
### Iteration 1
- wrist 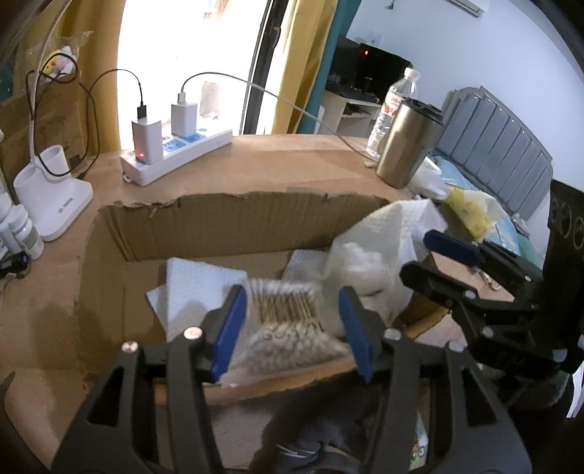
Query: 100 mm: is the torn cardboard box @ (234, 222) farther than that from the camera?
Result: yes

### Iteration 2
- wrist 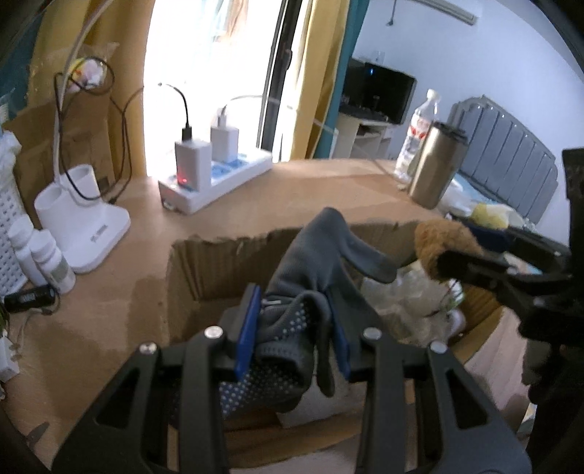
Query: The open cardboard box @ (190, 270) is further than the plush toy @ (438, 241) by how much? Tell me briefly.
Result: Something like 21 mm.
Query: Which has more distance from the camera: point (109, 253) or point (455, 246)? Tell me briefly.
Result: Point (109, 253) is the more distant one.
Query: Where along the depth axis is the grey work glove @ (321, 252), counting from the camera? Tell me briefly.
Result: Estimated at 122 mm.
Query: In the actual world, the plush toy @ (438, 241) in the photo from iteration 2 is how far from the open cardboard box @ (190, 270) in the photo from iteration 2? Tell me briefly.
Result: Around 168 mm, point to point.
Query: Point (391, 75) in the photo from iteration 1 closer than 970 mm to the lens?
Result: no
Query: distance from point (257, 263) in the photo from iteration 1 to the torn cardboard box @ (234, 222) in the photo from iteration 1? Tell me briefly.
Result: ~48 mm
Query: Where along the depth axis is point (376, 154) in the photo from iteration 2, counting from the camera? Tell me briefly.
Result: About 1577 mm from the camera.
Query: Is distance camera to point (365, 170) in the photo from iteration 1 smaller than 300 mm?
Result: no
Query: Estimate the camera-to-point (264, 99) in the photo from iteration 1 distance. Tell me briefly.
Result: The depth is 1088 mm.
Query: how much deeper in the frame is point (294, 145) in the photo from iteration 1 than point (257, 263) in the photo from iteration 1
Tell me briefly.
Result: Point (294, 145) in the photo from iteration 1 is farther by 204 mm.
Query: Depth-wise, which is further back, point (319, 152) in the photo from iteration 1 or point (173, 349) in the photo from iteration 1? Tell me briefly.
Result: point (319, 152) in the photo from iteration 1
